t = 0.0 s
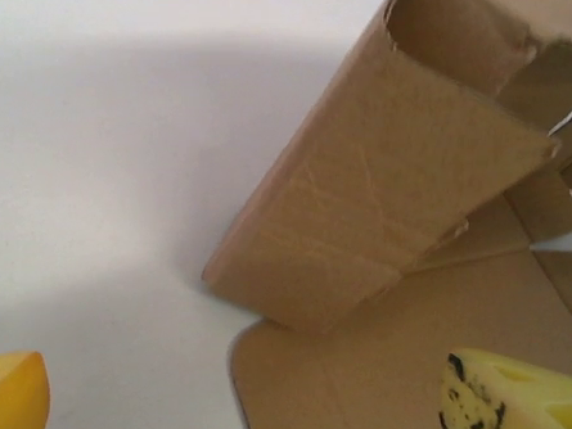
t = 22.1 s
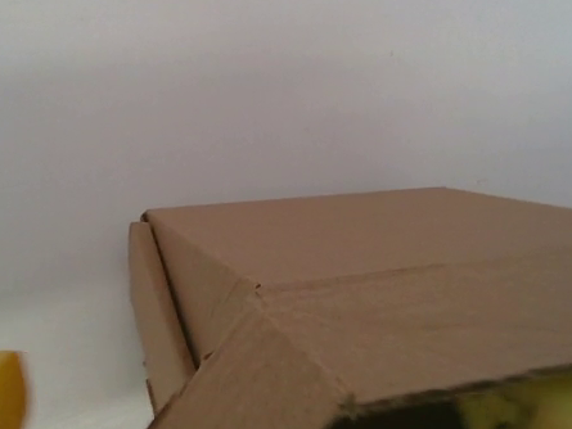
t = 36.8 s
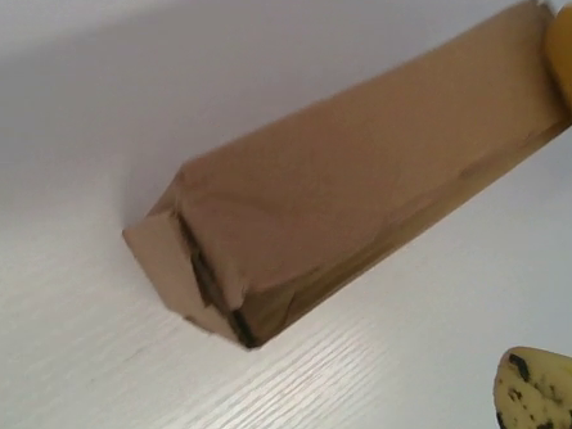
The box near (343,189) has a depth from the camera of 13.8 cm.
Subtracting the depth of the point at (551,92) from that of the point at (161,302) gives 3.7 cm.
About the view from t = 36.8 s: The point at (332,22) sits 26.3 cm from the camera.
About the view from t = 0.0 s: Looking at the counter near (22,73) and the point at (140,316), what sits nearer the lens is the point at (140,316).
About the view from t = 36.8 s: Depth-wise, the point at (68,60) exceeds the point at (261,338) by 7.0 cm.
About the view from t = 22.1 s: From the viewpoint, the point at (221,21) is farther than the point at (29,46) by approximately 4.3 cm.
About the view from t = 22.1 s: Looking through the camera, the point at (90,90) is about 20.6 cm away.
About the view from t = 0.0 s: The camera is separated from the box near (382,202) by 12.2 cm.
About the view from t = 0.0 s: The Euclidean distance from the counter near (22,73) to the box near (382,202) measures 14.0 cm.
